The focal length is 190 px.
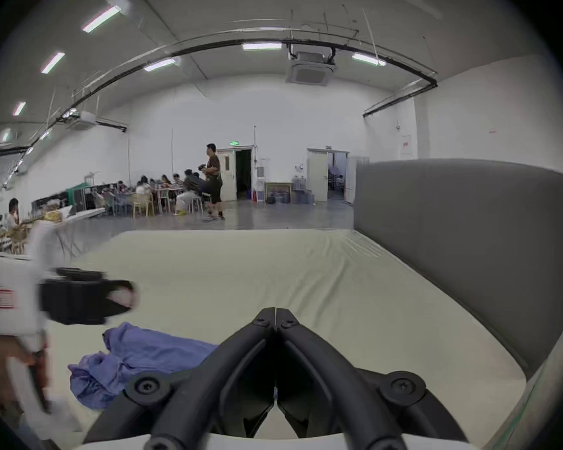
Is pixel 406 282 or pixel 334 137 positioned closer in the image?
pixel 406 282

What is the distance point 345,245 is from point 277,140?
6.64m

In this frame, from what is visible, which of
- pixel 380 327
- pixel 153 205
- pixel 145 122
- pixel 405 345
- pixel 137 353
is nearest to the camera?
pixel 137 353

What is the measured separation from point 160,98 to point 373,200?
9041 mm

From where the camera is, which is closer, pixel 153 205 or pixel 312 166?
pixel 153 205

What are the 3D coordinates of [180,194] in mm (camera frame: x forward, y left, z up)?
(4715, 2836, 899)

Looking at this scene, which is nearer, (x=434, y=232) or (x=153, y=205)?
(x=434, y=232)

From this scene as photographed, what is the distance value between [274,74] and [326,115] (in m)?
2.69

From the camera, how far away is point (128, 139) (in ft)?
19.34

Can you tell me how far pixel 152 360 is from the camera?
0.27 m

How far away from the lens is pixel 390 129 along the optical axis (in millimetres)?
6804

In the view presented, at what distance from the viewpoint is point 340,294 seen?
584 mm

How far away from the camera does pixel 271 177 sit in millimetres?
7073

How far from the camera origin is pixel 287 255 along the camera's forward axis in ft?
2.96

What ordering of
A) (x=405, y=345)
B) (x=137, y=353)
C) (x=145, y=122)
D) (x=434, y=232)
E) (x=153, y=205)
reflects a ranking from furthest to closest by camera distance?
(x=145, y=122), (x=153, y=205), (x=434, y=232), (x=405, y=345), (x=137, y=353)

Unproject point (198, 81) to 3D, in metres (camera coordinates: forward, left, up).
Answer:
(5.063, 2.952, 5.333)

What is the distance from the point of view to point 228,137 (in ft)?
21.38

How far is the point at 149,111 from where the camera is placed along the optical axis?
18.786ft

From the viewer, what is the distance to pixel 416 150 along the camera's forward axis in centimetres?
586.0

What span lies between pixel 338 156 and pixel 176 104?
285.06 inches

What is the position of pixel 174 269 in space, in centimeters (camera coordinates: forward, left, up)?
(71.2, 46.8, -19.3)

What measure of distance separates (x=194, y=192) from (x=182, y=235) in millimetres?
4008

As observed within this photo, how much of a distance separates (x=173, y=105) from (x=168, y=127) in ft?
3.15
